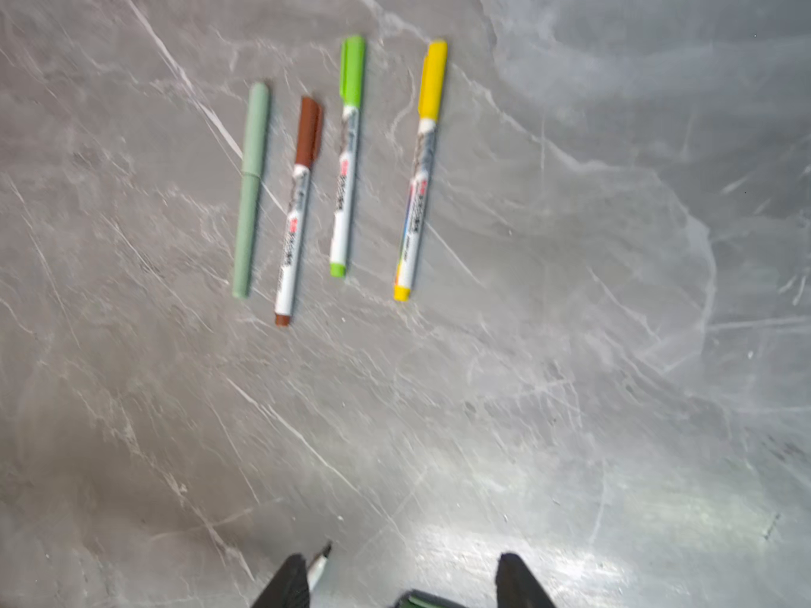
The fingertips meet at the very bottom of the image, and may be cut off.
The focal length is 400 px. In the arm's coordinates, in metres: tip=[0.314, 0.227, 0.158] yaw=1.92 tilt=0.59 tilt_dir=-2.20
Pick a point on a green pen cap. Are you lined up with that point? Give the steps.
Green pen cap: pixel (353, 46)
Where the gripper would land: (491, 446)
Offset right in the picture: about -0.086 m
Offset up in the picture: about 0.231 m
Picture right, in the arm's axes = (cos(yaw), sin(yaw)) = (cos(1.92), sin(1.92)) = (-0.342, 0.940)
Picture up, in the arm's axes = (-sin(yaw), cos(yaw)) = (-0.940, -0.342)
Move = offset right * picture right + offset up * picture up = -0.086 * (-0.342, 0.940) + 0.231 * (-0.940, -0.342) = (-0.188, -0.160) m
Goal = tip + move = (0.314, 0.227) + (-0.188, -0.160) = (0.126, 0.067) m
Distance to move = sqrt((-0.188)^2 + (-0.160)^2) = 0.247 m
Lined up (within 0.02 m)? 0.247 >= 0.02, so no
